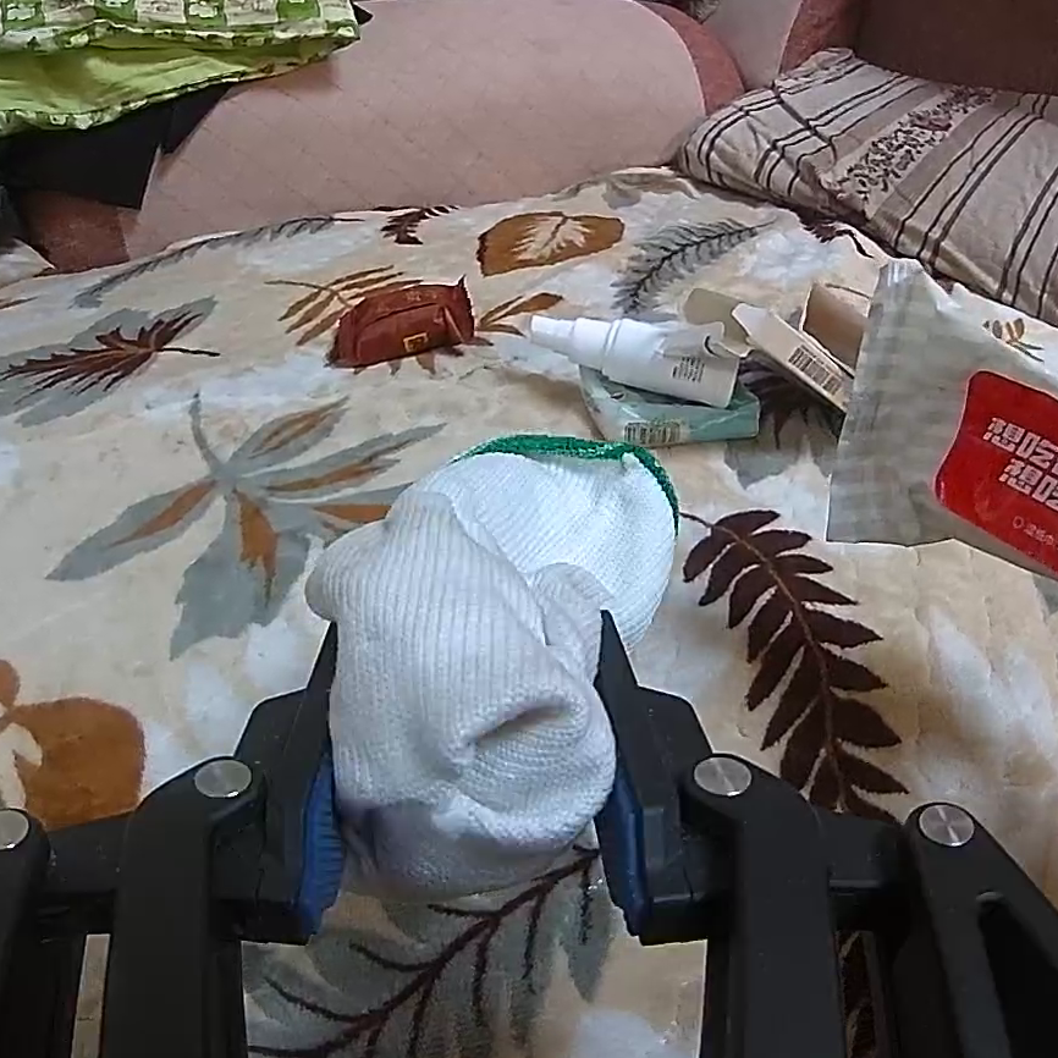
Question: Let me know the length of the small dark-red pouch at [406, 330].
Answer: I'd put the small dark-red pouch at [406, 330] at 7.6 centimeters.

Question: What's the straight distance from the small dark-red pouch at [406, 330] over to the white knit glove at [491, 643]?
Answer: Straight line: 31.4 centimeters.

